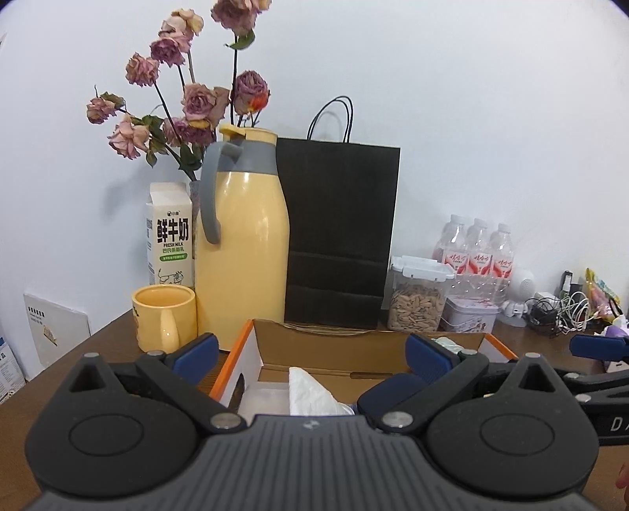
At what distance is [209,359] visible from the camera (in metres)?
0.125

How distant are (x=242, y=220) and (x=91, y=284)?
646 millimetres

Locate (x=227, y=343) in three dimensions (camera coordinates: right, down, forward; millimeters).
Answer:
(-119, 112, 389)

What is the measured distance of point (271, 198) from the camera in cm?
38.4

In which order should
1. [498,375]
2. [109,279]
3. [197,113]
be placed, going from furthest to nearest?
[109,279] → [197,113] → [498,375]

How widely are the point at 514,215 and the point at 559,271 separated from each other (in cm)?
23.9

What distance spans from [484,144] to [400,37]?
0.313 m

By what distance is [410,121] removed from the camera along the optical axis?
0.549 metres

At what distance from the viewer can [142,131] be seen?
378 mm

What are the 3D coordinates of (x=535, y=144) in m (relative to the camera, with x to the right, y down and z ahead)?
(0.556, -0.295, 0.529)

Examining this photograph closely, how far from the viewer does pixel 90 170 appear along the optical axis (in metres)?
0.606

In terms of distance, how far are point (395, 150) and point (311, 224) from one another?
0.191 meters

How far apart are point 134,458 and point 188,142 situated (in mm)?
463

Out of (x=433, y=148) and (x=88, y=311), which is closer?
(x=433, y=148)

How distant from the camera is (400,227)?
1.970ft

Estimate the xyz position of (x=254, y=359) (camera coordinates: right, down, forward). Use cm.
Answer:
(-6.8, 11.4, 33.1)

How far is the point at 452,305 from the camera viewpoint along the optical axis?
1.679 ft

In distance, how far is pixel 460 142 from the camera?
1.804ft

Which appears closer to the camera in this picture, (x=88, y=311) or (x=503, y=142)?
(x=503, y=142)

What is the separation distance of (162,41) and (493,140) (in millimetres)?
681

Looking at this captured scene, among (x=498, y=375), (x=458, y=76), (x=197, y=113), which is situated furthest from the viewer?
(x=458, y=76)

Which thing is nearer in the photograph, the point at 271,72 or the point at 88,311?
the point at 271,72

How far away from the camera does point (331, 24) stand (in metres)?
0.505
